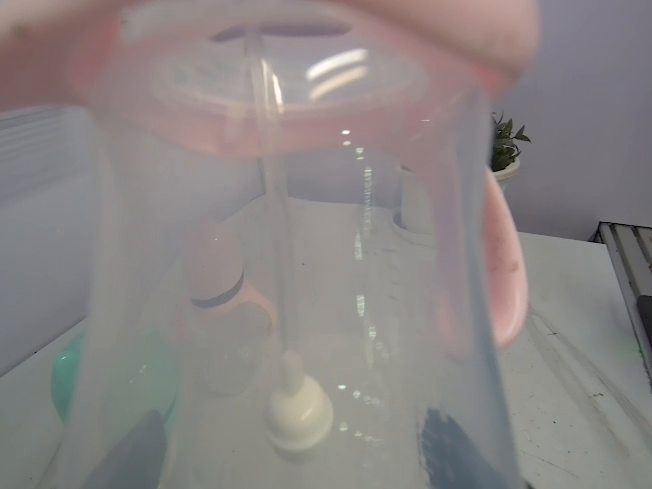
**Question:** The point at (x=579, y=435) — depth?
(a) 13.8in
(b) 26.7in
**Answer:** a

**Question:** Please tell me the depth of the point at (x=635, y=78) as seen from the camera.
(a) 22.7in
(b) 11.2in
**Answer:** a

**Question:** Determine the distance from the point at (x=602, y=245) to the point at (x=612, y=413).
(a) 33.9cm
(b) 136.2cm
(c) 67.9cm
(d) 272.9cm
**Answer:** a

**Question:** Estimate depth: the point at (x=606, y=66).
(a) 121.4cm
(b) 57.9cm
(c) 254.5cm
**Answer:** b

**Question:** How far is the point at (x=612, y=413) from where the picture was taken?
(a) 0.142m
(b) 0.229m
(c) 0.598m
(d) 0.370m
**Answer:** d

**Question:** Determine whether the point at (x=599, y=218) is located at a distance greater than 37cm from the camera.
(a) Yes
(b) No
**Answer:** a

